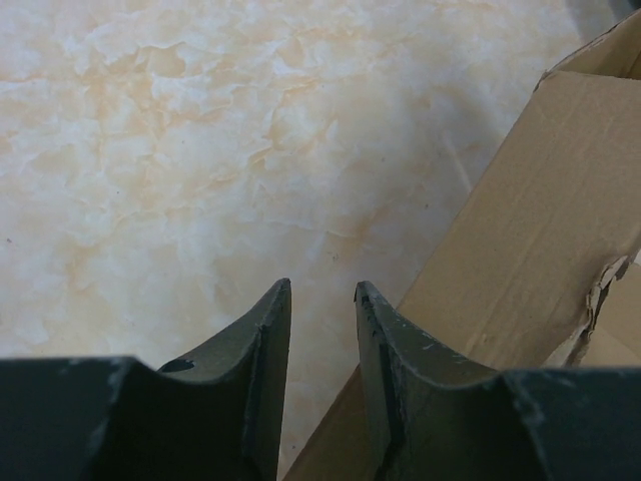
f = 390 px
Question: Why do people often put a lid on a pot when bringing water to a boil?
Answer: A lid traps heat and steam, so the water boils faster.

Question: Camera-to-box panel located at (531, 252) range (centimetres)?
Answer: 14.6cm

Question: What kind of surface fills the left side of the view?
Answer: A smooth, marble-patterned surface.

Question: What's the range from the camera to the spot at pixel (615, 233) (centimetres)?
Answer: 14.0cm

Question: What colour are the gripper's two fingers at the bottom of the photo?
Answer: The gripper's fingers are black.

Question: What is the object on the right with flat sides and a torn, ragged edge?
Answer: It is a cardboard box.

